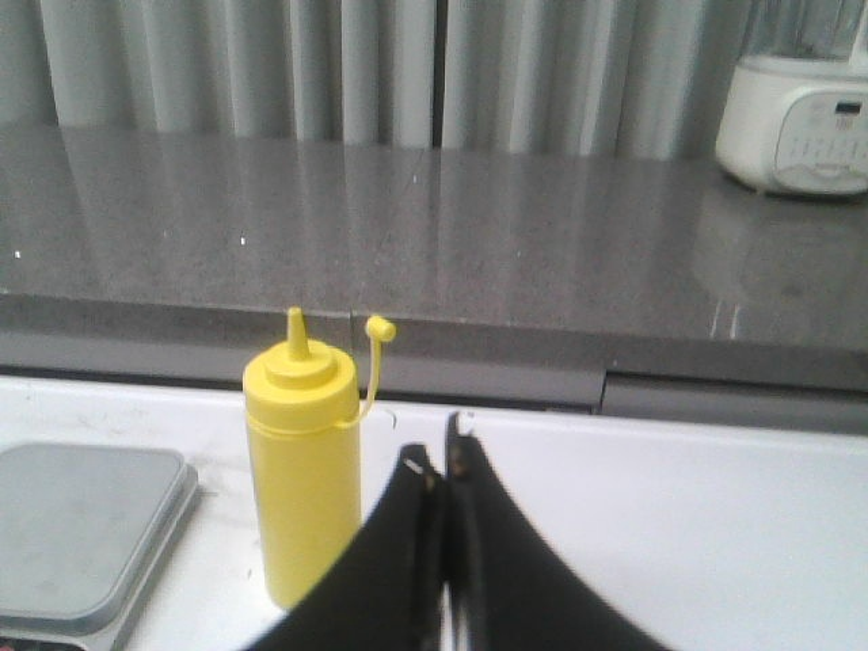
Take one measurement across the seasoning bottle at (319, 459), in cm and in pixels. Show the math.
Actual span ≈ 6.4 cm
Edge pixels: (248, 447), (360, 467)
Apparent span = √((360 - 248)² + (467 - 447)²) = 114 px
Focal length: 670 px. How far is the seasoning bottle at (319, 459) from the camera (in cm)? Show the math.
Distance from the camera = focal length × actual span / apparent span = 670 × 6.4 / 114 = 37.6 cm
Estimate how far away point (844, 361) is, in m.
0.554
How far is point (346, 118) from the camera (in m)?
1.136
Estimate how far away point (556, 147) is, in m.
1.145
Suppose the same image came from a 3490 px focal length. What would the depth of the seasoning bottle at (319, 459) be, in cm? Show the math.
Distance from the camera = focal length × actual span / apparent span = 3490 × 6.4 / 114 = 195.9 cm
